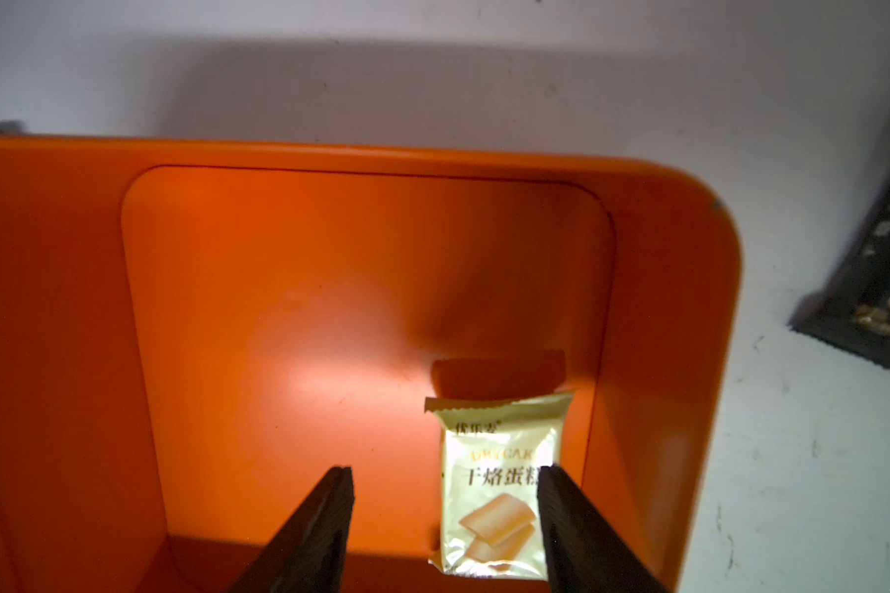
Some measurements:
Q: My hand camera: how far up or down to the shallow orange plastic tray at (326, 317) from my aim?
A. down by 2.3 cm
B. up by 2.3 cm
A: B. up by 2.3 cm
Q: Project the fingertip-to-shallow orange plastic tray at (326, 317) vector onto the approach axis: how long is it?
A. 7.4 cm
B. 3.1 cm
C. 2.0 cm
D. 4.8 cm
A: D. 4.8 cm
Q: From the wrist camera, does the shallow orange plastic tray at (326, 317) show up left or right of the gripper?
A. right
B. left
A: B. left
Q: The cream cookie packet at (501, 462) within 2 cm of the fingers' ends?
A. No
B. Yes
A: A. No
